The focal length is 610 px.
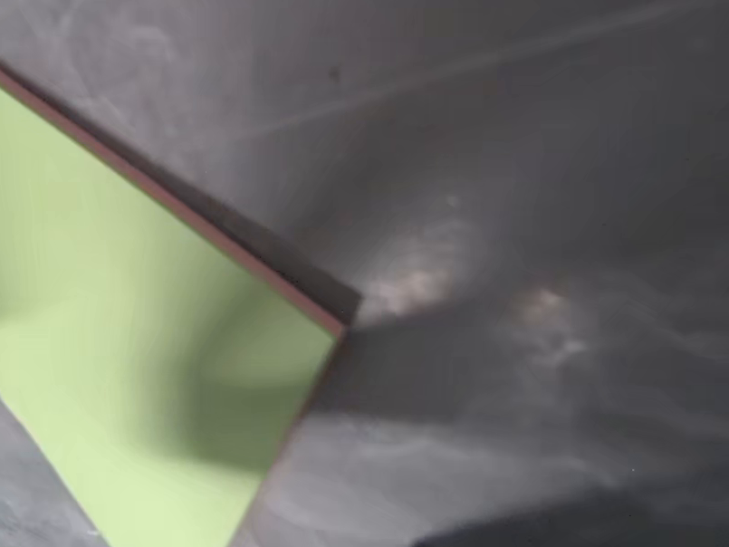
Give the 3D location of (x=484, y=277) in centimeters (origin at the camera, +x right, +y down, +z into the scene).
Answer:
(1.2, 0.0, 7.2)

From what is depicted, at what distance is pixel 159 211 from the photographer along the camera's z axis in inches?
3.39

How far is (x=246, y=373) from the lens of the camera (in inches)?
3.70

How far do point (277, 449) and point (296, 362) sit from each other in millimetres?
19

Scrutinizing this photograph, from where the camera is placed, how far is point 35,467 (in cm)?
15.5

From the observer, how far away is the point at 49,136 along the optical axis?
0.09 meters

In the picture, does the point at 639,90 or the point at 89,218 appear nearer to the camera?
the point at 639,90

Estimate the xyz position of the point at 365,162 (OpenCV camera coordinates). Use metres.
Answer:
(0.000, -0.012, 0.071)

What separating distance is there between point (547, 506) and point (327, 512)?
0.04m

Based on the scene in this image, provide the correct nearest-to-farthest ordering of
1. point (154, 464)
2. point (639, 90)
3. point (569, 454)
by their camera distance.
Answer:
point (639, 90)
point (569, 454)
point (154, 464)

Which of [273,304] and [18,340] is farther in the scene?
[18,340]

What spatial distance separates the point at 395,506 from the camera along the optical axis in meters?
0.10

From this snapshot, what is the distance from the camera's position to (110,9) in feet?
0.25

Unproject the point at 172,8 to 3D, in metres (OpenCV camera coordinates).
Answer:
(-0.024, -0.031, 0.072)

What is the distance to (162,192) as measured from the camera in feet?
0.28

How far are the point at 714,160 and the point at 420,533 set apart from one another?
0.06 m

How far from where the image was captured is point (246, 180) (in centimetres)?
7.9

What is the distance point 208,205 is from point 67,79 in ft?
0.10

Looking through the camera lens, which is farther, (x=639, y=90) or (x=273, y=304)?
(x=273, y=304)

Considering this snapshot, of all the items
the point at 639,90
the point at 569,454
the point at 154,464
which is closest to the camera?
the point at 639,90

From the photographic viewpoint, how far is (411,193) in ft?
0.23

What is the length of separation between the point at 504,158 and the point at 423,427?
0.04m

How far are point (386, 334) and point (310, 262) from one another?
1.3 cm
